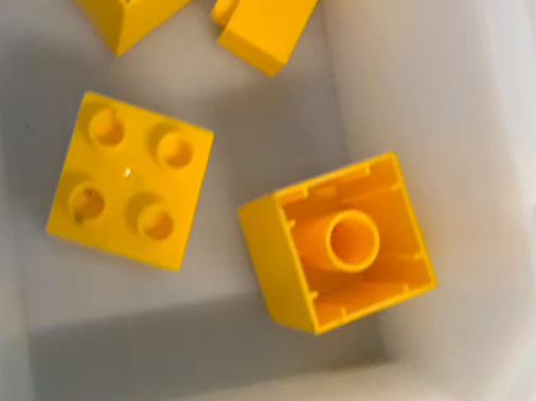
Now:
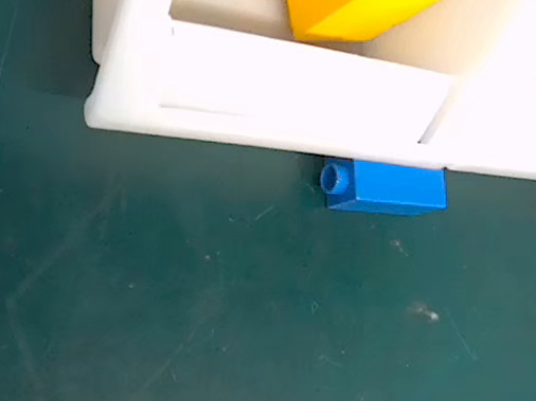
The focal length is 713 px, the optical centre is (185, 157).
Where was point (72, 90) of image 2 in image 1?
out of view
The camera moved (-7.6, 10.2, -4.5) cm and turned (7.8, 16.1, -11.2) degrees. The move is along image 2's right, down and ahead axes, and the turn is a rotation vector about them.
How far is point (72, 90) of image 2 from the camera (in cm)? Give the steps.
Same point in image 1: out of view, so can't triangulate
Estimated depth ≈ 20.0 cm
